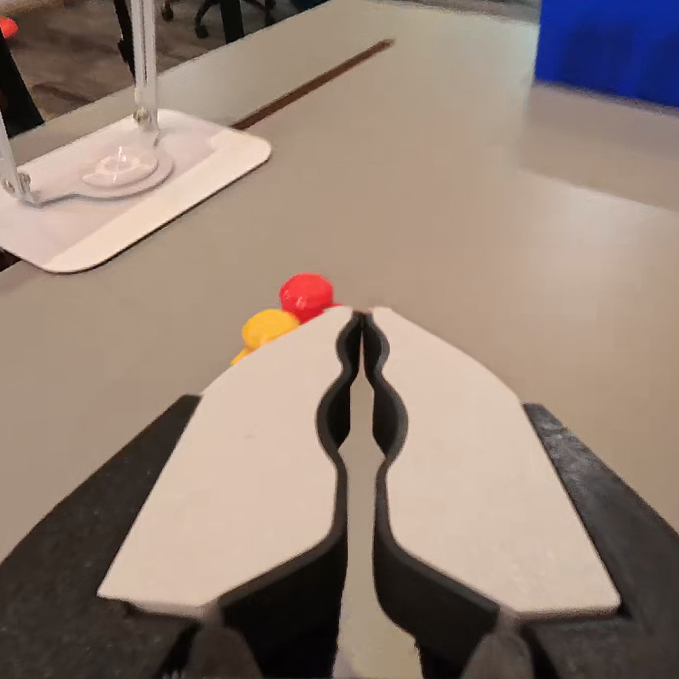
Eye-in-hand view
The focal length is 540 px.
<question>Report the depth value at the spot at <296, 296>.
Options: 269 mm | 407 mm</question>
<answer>269 mm</answer>
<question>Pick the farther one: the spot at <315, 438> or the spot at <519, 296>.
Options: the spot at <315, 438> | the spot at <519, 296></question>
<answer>the spot at <519, 296></answer>
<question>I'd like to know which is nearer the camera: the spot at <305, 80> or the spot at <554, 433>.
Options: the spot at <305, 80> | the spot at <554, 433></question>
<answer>the spot at <554, 433></answer>
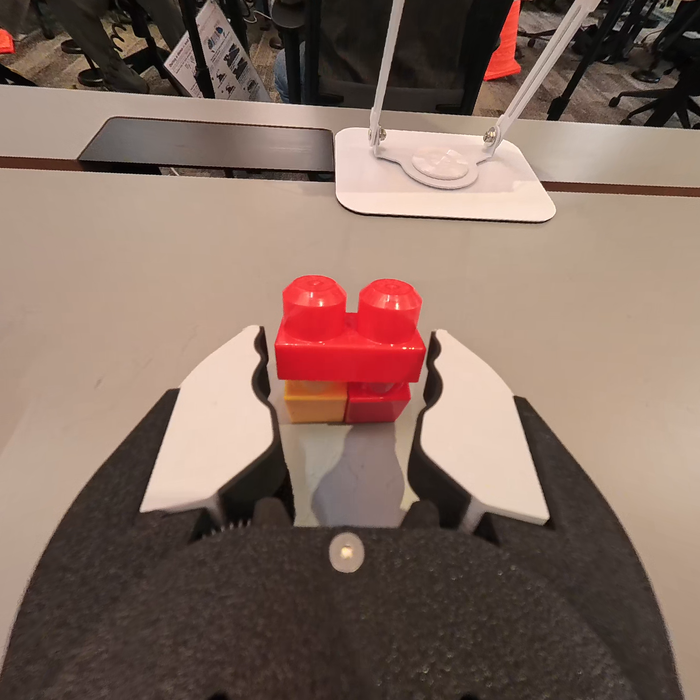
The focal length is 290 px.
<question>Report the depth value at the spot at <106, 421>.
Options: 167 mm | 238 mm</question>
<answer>167 mm</answer>
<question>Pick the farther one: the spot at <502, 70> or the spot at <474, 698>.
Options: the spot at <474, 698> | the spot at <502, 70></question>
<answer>the spot at <502, 70></answer>
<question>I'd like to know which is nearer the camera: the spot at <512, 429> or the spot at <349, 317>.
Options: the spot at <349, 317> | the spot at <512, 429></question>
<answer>the spot at <512, 429></answer>
